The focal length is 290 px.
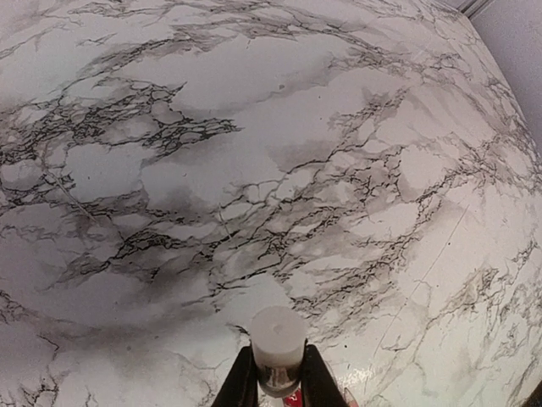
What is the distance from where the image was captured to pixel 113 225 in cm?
15.8

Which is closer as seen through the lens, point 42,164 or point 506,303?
point 42,164

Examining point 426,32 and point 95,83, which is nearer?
point 95,83

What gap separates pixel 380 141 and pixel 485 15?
0.58 meters

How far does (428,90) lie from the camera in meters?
0.28

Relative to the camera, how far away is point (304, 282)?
0.18m

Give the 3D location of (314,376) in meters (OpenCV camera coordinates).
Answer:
(0.010, 0.044, 0.067)

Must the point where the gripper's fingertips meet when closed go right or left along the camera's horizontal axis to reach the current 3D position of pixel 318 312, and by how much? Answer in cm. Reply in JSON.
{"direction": "right", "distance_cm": 2.7}

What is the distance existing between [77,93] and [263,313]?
0.688ft

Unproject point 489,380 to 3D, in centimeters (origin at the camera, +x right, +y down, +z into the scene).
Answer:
(23.3, 18.6, 21.3)

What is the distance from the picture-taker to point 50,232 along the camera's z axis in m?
0.14

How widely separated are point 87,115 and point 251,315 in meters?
0.18

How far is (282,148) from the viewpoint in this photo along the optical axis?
0.20m

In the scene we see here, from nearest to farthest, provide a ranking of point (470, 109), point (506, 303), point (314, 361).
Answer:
point (314, 361) → point (506, 303) → point (470, 109)

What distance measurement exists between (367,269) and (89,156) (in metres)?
0.21

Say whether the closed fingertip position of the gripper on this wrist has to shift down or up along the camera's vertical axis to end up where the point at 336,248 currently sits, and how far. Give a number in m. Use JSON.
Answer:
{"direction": "up", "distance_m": 0.025}

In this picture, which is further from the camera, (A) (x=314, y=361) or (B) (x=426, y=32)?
(B) (x=426, y=32)

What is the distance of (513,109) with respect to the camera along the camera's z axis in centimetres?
37.6

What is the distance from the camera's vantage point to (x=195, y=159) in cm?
18.3

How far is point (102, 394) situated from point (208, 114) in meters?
0.20

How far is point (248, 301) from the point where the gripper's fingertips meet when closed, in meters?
0.08

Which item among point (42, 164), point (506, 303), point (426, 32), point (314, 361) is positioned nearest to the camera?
point (314, 361)

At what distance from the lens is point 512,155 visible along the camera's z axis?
0.32 meters

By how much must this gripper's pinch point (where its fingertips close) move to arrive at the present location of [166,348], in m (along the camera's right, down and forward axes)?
(-0.067, 0.029, 0.056)

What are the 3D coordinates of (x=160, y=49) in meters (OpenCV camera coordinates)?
(-0.095, -0.131, 0.197)

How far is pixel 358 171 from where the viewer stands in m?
0.22

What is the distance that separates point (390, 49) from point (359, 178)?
19.0cm
